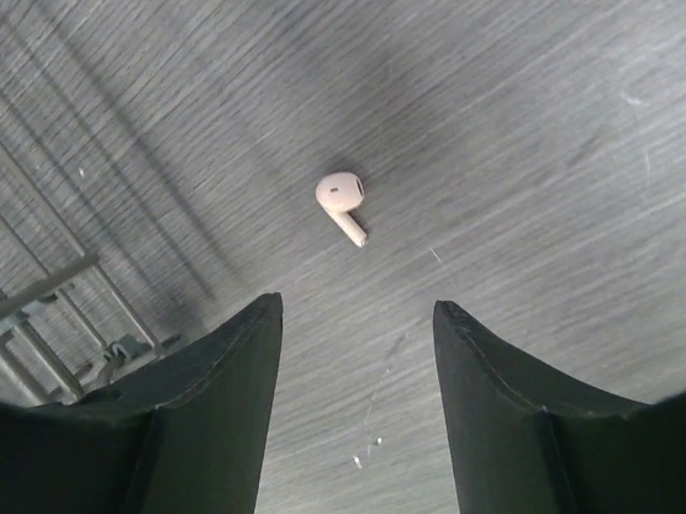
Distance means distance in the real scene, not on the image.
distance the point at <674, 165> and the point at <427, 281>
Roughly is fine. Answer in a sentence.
It's about 0.10 m.
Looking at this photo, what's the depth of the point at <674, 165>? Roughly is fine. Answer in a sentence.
The camera is 0.16 m from the point at <674, 165>.
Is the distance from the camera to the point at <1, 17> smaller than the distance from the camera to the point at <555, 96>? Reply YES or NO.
NO
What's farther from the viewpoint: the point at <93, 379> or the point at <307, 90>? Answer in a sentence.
The point at <93, 379> is farther.
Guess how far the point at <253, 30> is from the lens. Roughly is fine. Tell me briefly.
Looks like 0.18 m.
